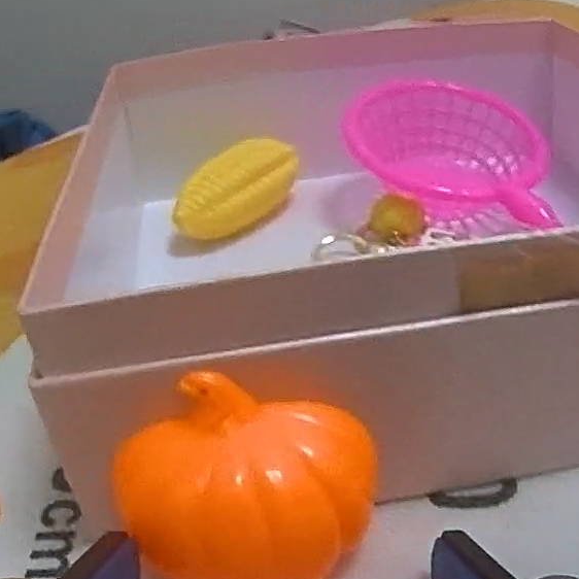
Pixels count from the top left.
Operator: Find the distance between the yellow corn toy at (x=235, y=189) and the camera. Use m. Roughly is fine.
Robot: 0.29 m
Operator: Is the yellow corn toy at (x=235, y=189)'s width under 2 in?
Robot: yes
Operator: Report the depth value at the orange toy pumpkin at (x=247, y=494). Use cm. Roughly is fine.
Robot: 14 cm
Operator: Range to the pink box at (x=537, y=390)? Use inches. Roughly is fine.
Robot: 7 in
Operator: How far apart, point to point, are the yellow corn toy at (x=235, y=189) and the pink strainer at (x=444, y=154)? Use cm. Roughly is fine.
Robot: 9 cm
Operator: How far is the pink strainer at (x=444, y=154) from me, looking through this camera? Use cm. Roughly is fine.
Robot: 31 cm
